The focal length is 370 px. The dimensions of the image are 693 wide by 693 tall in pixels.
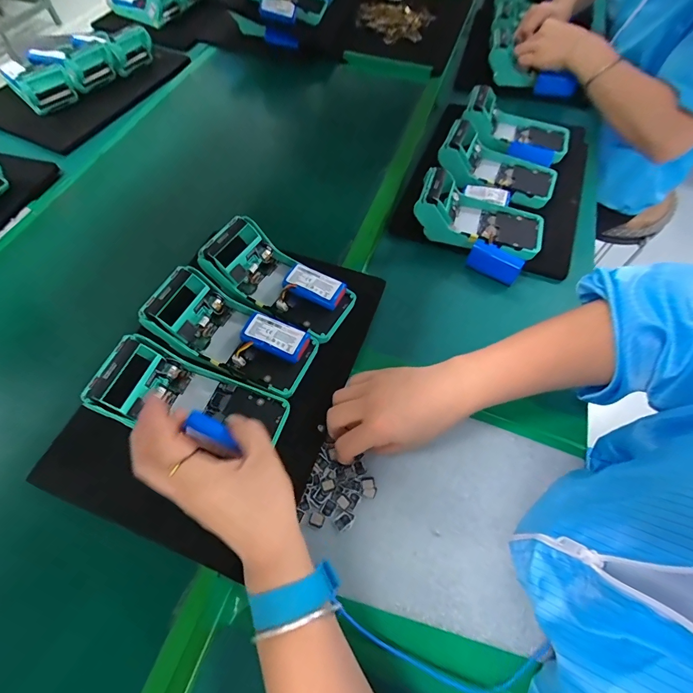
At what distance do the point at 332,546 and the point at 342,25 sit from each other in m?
0.956

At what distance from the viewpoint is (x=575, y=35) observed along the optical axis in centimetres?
62.1

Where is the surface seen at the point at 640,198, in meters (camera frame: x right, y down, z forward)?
(0.648, -0.328, 0.815)

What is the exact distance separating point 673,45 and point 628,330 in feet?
2.235

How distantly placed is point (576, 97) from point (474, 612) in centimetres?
81.6

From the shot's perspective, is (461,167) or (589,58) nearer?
(461,167)

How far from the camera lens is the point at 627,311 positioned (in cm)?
29.6

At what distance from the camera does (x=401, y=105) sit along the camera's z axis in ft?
2.361

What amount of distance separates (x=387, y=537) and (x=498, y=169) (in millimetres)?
549

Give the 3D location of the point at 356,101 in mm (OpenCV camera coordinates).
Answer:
(20, -518, 782)

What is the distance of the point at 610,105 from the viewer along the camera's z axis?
0.605 metres

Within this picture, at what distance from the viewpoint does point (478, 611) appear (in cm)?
31.3

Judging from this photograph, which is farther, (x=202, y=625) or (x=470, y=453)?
(x=470, y=453)

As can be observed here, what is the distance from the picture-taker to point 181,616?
318mm

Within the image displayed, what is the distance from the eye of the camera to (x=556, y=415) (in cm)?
40.2

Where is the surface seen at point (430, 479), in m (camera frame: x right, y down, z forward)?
(0.084, 0.133, 0.369)

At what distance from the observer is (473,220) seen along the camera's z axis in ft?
1.713

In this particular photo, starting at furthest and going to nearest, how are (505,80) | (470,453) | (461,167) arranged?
(505,80), (461,167), (470,453)

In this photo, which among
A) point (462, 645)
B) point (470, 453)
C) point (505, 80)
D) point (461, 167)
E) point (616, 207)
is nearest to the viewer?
point (462, 645)

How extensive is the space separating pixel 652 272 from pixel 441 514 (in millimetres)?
277

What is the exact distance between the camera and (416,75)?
707mm

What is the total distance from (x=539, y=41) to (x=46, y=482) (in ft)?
3.078

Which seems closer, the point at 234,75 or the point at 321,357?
the point at 321,357
